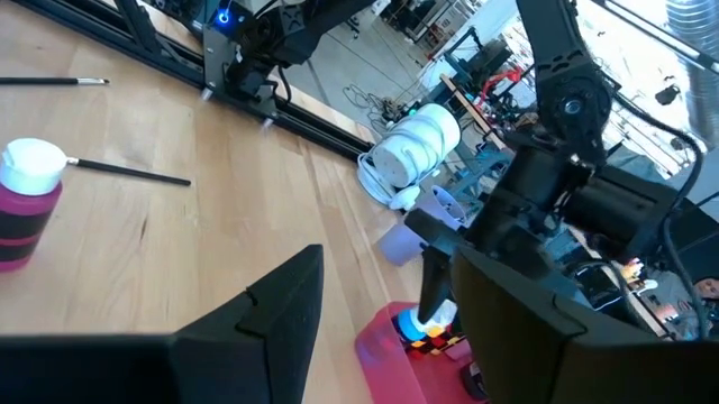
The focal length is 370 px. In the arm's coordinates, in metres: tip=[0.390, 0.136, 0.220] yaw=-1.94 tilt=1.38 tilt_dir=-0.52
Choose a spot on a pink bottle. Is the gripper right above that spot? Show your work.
Pink bottle: pixel (34, 163)
Going straight down, the gripper lands: below the picture
Gap right in the picture ≈ -0.140 m
Gap up in the picture ≈ 0.100 m
Picture right, in the arm's axes = (cos(yaw), sin(yaw)) = (cos(-1.94), sin(-1.94)) = (-0.361, -0.933)
Picture up, in the arm's axes = (-sin(yaw), cos(yaw)) = (0.933, -0.361)
Move = gap right * picture right + gap up * picture up = -0.140 * (-0.361, -0.933) + 0.100 * (0.933, -0.361) = (0.144, 0.095) m
Goal = tip + move = (0.390, 0.136) + (0.144, 0.095) = (0.534, 0.231) m
Distance to move = sqrt(0.144^2 + 0.095^2) = 0.173 m
Lined up (within 0.02 m)? 0.173 >= 0.02, so no
